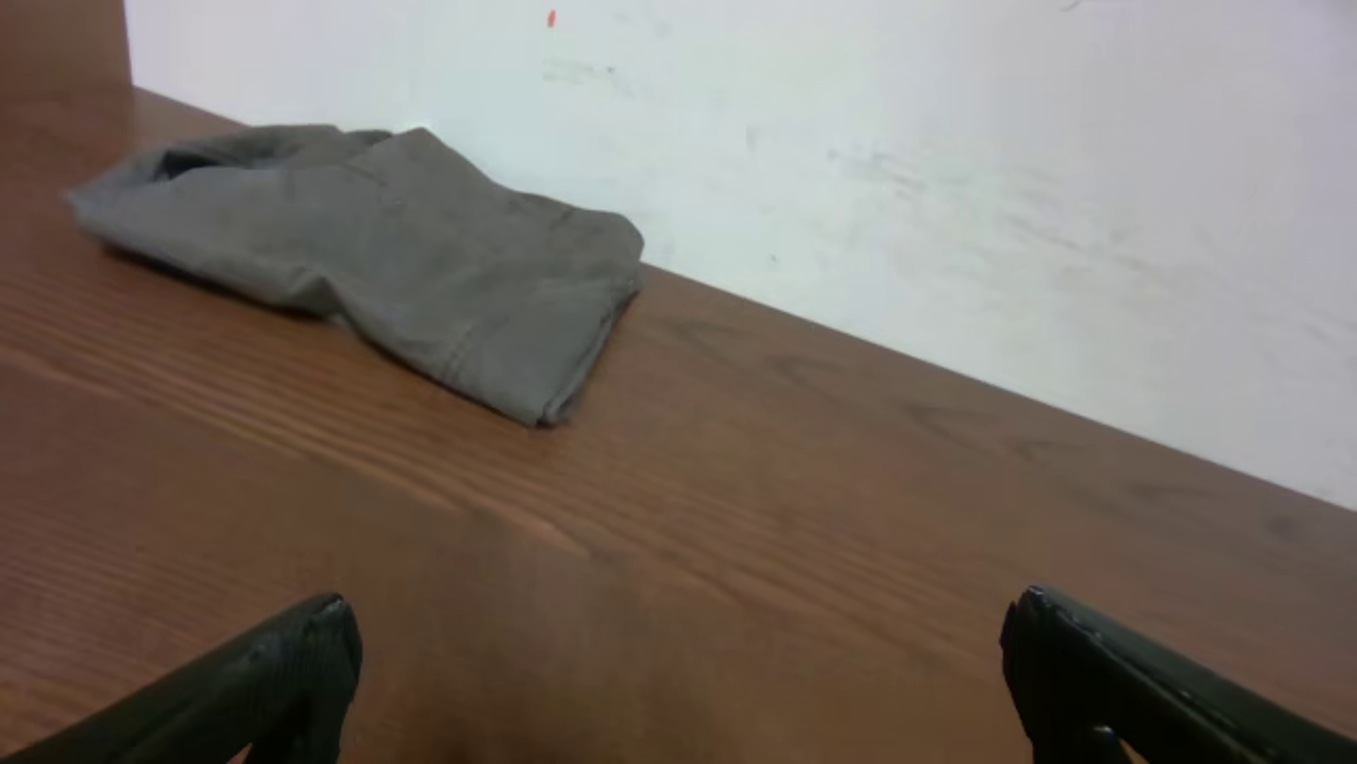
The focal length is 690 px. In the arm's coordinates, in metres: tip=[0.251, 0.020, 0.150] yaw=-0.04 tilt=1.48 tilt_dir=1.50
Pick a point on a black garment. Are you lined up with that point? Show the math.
Black garment: pixel (350, 226)
Spot straight below the gripper: below the picture
Offset right in the picture: about -0.183 m
Offset up in the picture: about 0.361 m
Picture right, in the arm's axes = (cos(yaw), sin(yaw)) = (cos(-0.04), sin(-0.04)) = (0.999, -0.040)
Picture up, in the arm's axes = (-sin(yaw), cos(yaw)) = (0.040, 0.999)
Move = offset right * picture right + offset up * picture up = -0.183 * (0.999, -0.040) + 0.361 * (0.040, 0.999) = (-0.168, 0.368) m
New position = tip + move = (0.251, 0.020) + (-0.168, 0.368) = (0.083, 0.388) m
Length of the move = sqrt((-0.168)^2 + 0.368^2) = 0.405 m
Lined up (within 0.02 m)? 0.405 >= 0.02, so no
